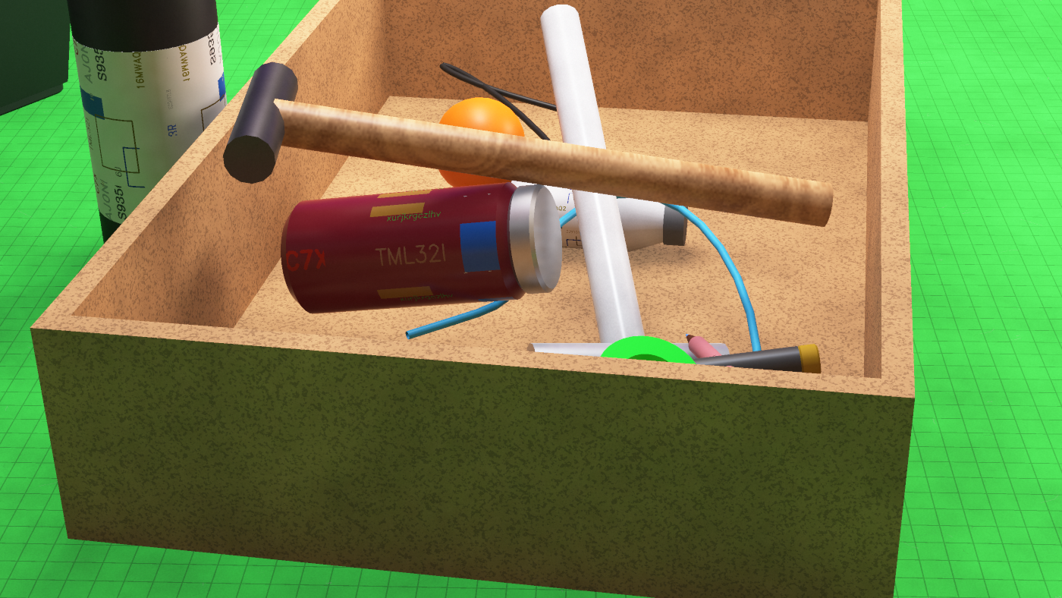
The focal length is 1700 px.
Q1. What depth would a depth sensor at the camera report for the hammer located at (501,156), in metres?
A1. ~0.92 m

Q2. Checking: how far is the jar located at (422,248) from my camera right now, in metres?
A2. ~0.92 m

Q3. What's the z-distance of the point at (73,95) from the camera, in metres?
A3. ~1.36 m

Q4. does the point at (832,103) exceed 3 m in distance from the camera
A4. no

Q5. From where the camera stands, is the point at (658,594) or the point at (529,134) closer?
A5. the point at (658,594)

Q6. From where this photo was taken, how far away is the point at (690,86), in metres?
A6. ~1.29 m

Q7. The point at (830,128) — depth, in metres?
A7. ~1.27 m

